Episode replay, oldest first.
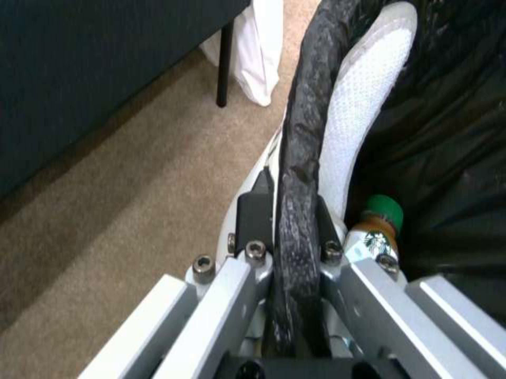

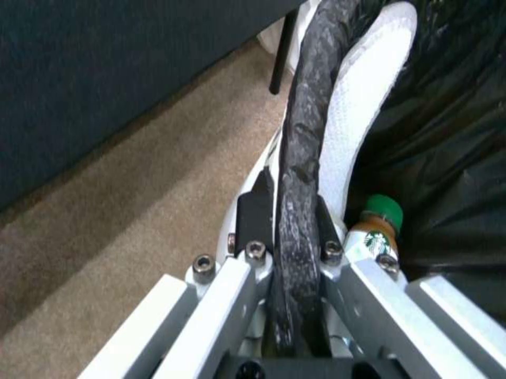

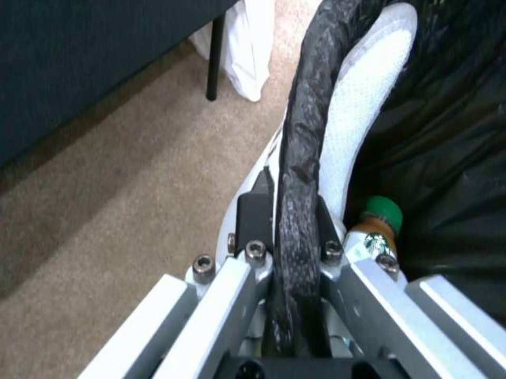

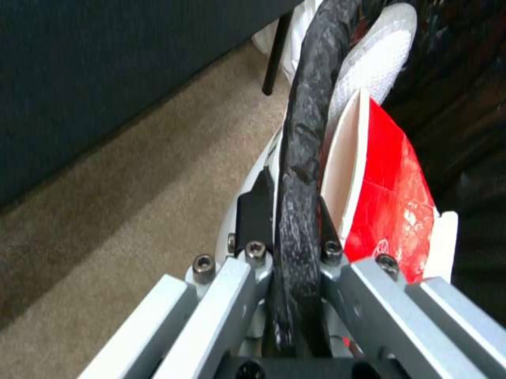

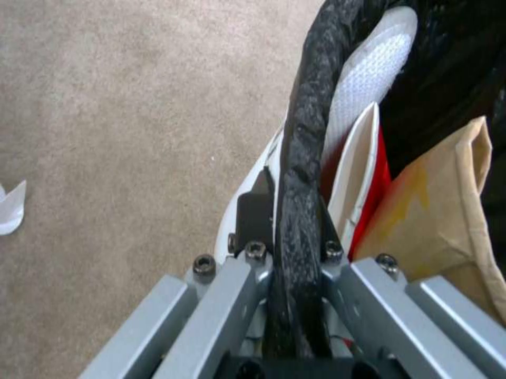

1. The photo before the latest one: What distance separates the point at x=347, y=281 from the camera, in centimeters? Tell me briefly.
The depth of the point at x=347, y=281 is 8.8 centimeters.
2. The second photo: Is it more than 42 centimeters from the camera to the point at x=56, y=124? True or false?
False
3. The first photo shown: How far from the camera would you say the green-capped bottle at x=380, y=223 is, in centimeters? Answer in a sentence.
The range from the camera to the green-capped bottle at x=380, y=223 is 25.6 centimeters.
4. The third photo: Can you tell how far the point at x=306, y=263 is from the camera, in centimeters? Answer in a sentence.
The point at x=306, y=263 appears at a camera distance of 9.0 centimeters.
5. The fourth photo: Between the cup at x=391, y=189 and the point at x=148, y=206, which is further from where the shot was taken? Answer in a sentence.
Ranking the point at x=148, y=206 and the cup at x=391, y=189 by depth, the farther comes out as the point at x=148, y=206.
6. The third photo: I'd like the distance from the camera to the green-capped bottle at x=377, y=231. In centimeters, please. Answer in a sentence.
From the look of it, the green-capped bottle at x=377, y=231 is 24.7 centimeters from the camera.
